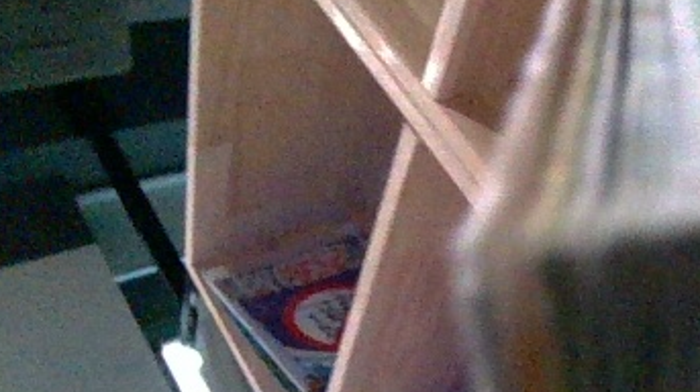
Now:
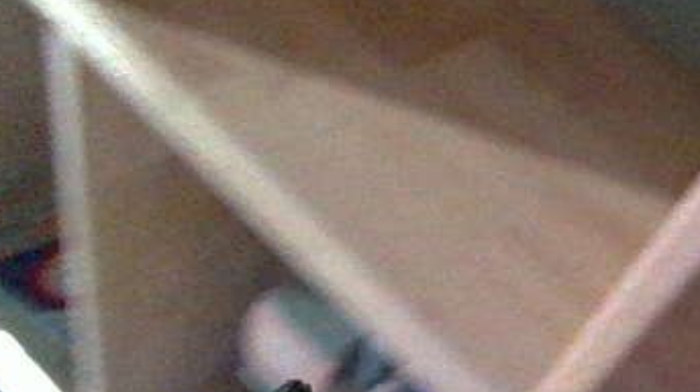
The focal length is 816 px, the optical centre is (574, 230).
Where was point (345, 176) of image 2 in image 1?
hidden
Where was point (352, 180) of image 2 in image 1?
hidden
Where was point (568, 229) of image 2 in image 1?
out of view
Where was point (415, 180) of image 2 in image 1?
hidden
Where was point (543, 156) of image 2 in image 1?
out of view
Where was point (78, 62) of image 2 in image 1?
[410, 156]
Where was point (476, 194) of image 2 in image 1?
out of view
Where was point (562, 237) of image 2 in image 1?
out of view
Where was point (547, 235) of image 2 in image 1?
out of view
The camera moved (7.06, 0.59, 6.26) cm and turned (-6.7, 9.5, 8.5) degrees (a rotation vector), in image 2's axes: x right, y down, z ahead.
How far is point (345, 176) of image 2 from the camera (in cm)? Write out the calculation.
Same point in image 1: hidden, so can't triangulate
Depth ≈ 40.3 cm
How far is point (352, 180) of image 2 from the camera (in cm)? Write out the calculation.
Same point in image 1: hidden, so can't triangulate
Depth ≈ 40.3 cm
